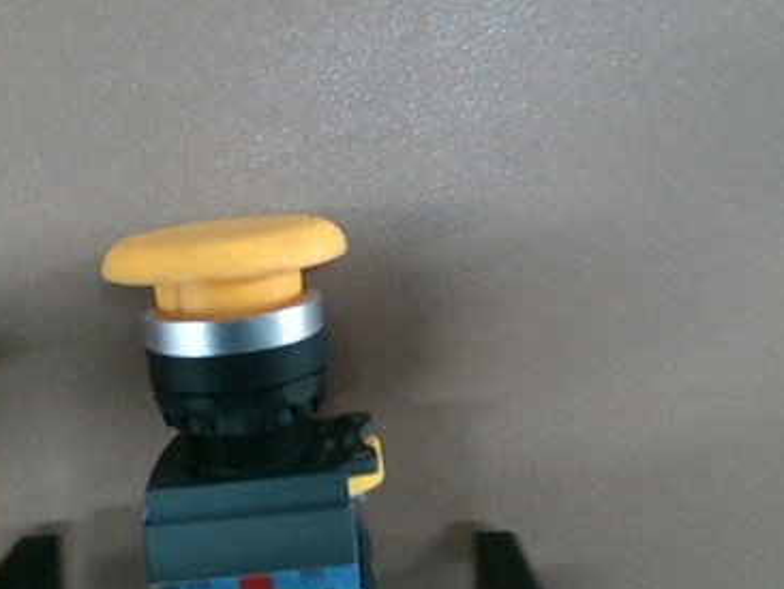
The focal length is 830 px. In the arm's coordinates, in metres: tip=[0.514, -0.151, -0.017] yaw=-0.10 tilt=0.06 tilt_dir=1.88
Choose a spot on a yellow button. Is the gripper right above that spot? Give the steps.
Yellow button: pixel (219, 266)
Going straight down, the gripper lands at: (267, 559)
Error right in the picture ≈ -0.005 m
Error up in the picture ≈ 0.060 m
Picture right, in the arm's axes = (cos(yaw), sin(yaw)) = (cos(-0.10), sin(-0.10)) = (0.995, -0.100)
Picture up, in the arm's axes = (-sin(yaw), cos(yaw)) = (0.100, 0.995)
Move = error right × picture right + error up × picture up = -0.005 × (0.995, -0.100) + 0.060 × (0.100, 0.995) = (0.001, 0.060) m
Target = tip + move = (0.514, -0.151) + (0.001, 0.060) = (0.515, -0.091) m
Distance to move = √(0.001² + 0.060²) = 0.060 m
Lined up (within 0.02 m)? 0.060 ≥ 0.02, so no
